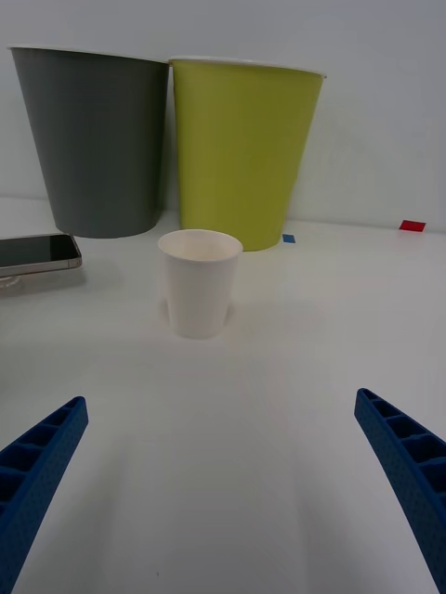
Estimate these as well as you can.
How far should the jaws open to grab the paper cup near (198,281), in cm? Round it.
Maybe 6 cm.

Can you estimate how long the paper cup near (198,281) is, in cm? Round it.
I'd put the paper cup near (198,281) at 10 cm.

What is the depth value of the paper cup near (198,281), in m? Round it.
Approximately 0.29 m.

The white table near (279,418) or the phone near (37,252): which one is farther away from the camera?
The phone is the farther one.

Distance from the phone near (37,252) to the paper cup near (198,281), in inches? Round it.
It's about 8 in.

